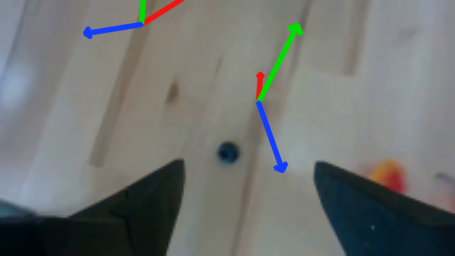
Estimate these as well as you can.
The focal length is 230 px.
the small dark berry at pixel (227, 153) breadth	15mm
